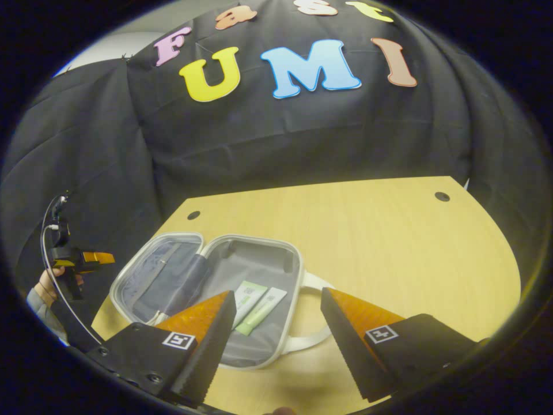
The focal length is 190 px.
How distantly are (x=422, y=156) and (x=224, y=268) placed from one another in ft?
2.843

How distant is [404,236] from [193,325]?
0.439m

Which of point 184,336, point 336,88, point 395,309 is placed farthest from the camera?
point 336,88

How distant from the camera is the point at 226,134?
0.740 m

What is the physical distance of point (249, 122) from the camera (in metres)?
0.693

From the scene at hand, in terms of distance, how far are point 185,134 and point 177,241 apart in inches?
24.84

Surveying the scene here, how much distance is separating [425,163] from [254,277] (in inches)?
32.55

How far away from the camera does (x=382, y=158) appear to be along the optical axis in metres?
0.634

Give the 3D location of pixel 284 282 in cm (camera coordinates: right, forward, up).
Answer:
(1.6, 34.3, -17.3)

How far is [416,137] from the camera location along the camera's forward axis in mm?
531

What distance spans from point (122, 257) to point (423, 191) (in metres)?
1.529

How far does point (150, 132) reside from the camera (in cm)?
75.7

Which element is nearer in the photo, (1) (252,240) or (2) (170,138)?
(1) (252,240)

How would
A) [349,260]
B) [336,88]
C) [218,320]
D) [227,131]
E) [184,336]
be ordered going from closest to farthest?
[184,336] < [218,320] < [349,260] < [336,88] < [227,131]

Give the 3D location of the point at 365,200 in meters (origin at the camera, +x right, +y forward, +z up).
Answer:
(0.260, 0.490, 0.023)

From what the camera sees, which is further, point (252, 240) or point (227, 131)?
point (227, 131)

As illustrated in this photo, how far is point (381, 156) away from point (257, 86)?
0.599m

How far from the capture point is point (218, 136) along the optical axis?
2.464 feet

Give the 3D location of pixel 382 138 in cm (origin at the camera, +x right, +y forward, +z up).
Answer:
(41.7, 58.8, 31.4)

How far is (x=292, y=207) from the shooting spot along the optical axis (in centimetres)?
55.0

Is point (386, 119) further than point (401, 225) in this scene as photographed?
Yes

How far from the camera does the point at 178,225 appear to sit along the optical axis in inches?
24.83

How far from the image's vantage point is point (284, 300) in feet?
1.009
